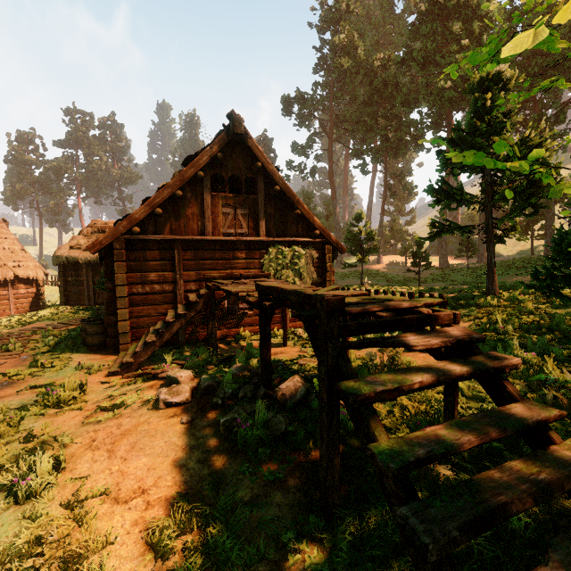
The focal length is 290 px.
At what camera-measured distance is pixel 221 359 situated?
6957mm

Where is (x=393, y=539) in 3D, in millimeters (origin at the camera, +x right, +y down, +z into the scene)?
(880, 2077, 2336)

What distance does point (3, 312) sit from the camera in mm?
20781

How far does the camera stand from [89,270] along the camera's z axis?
20.9 metres

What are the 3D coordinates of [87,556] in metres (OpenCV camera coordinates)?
(-1.67, 2.29, 2.42)

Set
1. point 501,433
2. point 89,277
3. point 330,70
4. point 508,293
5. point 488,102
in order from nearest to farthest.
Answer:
1. point 501,433
2. point 488,102
3. point 508,293
4. point 89,277
5. point 330,70

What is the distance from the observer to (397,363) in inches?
188

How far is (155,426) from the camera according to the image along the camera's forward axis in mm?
4094

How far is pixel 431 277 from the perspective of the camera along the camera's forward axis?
28.2 metres

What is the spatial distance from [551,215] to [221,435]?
33.4 meters

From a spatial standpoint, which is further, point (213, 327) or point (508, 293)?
point (508, 293)

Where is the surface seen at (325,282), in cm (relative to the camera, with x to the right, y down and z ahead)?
(168, -13, 1206)

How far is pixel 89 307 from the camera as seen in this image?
64.4ft

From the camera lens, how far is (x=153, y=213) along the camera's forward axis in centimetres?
965

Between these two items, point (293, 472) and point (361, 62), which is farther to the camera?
point (361, 62)

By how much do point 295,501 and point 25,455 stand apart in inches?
149

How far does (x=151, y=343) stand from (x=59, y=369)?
2786 mm

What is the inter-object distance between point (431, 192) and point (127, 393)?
39.9 feet

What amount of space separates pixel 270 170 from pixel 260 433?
9.40 m

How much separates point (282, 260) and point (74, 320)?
11652mm

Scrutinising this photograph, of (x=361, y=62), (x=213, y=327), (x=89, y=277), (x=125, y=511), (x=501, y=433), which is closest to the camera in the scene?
(x=501, y=433)

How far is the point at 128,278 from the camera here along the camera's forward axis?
912cm

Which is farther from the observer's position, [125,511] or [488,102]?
[488,102]
